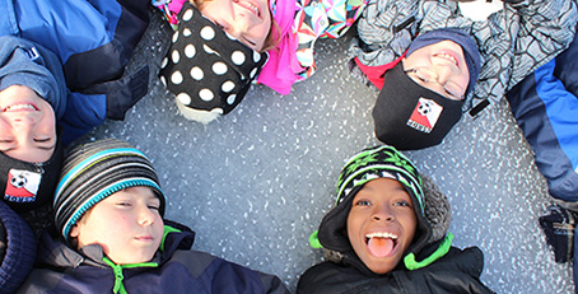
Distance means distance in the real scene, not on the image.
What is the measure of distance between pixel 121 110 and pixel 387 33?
0.68 metres

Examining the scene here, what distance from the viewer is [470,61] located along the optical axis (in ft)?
4.45

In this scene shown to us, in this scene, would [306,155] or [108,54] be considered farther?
[306,155]

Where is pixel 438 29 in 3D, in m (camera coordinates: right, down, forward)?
(0.36, -0.28, 1.37)

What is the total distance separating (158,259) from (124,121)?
13.9 inches

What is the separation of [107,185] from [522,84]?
3.76 feet

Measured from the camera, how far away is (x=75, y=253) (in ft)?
3.23

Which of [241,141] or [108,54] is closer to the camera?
[108,54]

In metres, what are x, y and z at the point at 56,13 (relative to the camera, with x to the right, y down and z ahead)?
(-0.46, -0.27, 1.07)

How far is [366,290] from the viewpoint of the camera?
117cm

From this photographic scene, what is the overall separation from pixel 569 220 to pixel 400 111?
0.60 m

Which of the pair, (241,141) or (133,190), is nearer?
(133,190)

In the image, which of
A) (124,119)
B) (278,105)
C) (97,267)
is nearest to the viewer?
(97,267)

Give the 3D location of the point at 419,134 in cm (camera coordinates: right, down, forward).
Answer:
(30, -3, 131)

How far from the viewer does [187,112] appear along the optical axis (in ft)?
4.10

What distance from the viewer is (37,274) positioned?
975 millimetres

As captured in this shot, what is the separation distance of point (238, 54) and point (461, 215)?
2.43ft

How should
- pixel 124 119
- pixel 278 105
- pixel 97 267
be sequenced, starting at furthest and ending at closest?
pixel 278 105 > pixel 124 119 > pixel 97 267

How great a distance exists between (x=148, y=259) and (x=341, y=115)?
0.66 m

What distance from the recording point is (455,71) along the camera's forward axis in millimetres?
1317

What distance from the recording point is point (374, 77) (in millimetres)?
1423

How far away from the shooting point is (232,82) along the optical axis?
3.81 ft

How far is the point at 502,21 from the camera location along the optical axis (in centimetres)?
139
